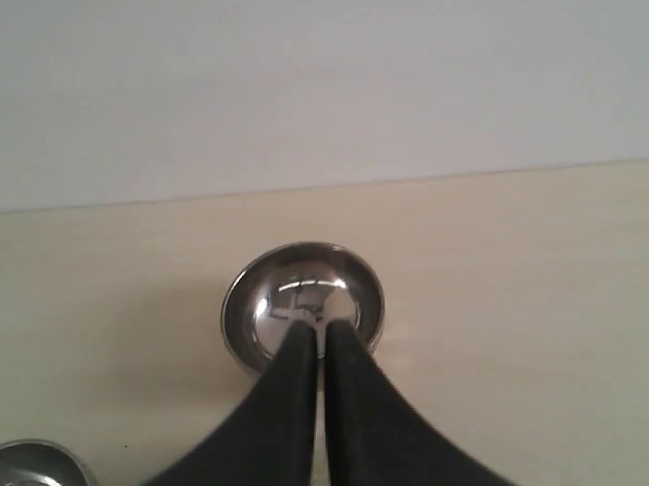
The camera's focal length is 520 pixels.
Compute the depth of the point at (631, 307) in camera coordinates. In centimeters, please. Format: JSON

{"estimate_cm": 47.0}

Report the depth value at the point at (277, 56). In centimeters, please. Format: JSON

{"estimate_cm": 50.0}

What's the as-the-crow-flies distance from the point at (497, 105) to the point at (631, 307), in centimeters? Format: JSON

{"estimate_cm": 23.0}

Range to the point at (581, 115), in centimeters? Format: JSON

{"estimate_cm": 54.2}

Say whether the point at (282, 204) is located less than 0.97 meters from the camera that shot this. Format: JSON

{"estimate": true}

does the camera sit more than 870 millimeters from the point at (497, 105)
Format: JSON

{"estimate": false}

